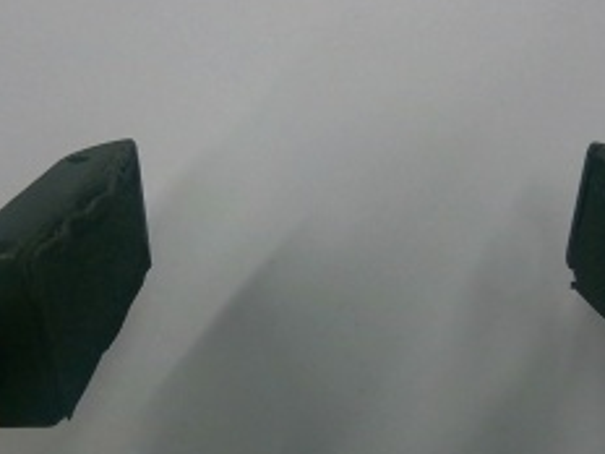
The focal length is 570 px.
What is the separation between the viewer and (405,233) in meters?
0.121

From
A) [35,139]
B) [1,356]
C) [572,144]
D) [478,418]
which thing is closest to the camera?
[1,356]

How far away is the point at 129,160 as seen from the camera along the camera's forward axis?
0.093m

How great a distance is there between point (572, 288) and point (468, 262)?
20mm

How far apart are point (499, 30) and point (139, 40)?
0.324 ft

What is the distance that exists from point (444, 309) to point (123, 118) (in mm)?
92

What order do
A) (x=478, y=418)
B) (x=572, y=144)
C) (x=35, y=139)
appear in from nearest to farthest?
1. (x=478, y=418)
2. (x=572, y=144)
3. (x=35, y=139)

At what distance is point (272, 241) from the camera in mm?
124

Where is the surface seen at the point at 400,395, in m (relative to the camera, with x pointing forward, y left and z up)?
(0.106, -0.018, -0.031)

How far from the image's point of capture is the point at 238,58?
151mm

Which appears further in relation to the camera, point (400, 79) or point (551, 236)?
point (400, 79)

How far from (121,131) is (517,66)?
101mm

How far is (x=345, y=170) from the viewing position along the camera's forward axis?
0.130 metres

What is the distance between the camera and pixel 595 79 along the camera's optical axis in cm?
13.3

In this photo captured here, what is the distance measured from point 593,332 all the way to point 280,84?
0.301ft

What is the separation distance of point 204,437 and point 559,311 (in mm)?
72

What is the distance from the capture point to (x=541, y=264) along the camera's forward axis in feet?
0.373

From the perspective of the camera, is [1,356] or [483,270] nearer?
[1,356]

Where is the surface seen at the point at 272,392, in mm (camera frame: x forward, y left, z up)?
(109, 6, -31)

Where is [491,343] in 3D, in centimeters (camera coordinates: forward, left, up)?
(10.8, -3.6, -2.2)

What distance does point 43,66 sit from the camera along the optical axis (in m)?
0.159

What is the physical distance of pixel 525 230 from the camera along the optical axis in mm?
118

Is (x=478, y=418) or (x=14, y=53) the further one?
(x=14, y=53)
